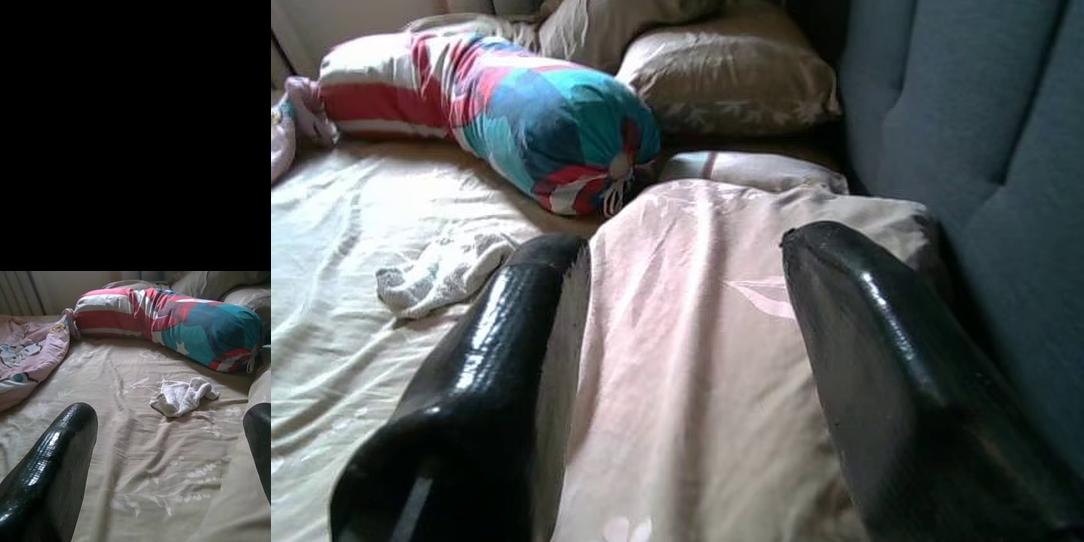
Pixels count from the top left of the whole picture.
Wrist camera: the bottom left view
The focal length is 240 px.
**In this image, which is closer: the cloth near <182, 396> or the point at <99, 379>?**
cloth near <182, 396>

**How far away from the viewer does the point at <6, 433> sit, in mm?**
652

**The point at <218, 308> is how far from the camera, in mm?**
716

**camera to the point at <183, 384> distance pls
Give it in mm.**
733

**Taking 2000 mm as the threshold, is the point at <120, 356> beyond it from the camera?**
Nope

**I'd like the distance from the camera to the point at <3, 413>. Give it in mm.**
729

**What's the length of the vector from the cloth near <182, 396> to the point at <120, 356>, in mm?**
361

